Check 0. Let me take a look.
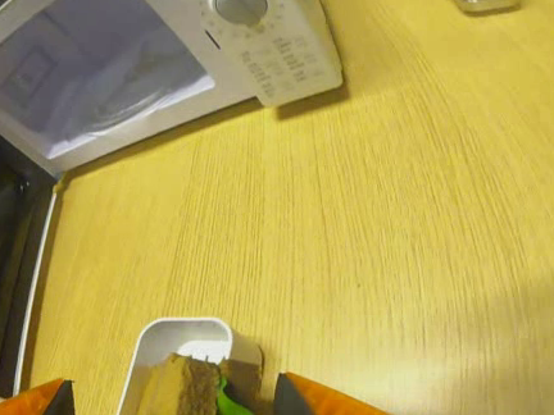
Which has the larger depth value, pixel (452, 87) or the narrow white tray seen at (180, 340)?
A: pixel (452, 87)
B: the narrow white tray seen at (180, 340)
A: pixel (452, 87)

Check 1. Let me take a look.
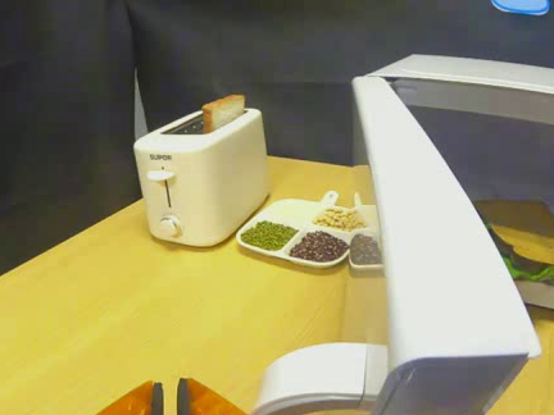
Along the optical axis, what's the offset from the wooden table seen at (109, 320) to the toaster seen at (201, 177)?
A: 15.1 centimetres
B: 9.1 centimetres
B: 9.1 centimetres

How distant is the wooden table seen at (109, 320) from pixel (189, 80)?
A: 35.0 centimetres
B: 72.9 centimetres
B: 72.9 centimetres

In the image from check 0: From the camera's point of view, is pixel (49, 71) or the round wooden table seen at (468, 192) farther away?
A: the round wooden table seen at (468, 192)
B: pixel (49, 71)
B: pixel (49, 71)

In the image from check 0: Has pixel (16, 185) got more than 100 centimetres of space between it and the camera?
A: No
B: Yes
A: No

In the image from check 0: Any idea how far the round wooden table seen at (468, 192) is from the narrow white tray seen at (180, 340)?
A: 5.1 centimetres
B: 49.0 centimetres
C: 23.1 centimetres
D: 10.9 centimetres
C: 23.1 centimetres

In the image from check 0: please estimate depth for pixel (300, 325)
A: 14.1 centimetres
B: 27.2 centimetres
B: 27.2 centimetres

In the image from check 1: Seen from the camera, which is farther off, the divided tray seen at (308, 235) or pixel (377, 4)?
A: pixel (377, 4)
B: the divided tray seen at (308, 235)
A: pixel (377, 4)

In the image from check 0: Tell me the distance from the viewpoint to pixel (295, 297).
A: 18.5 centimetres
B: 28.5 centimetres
B: 28.5 centimetres

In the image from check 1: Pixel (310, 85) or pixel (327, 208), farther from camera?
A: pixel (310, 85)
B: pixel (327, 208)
A: pixel (310, 85)

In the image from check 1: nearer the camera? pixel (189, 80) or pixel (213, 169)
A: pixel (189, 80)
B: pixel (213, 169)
B: pixel (213, 169)

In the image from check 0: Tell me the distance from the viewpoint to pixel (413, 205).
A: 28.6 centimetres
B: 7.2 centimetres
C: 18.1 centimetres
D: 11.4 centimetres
A: 28.6 centimetres

